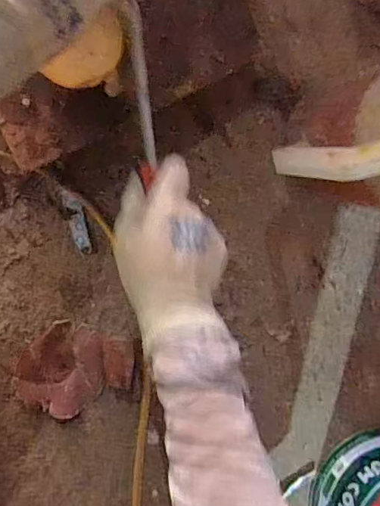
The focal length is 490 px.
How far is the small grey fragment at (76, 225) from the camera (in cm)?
49.9
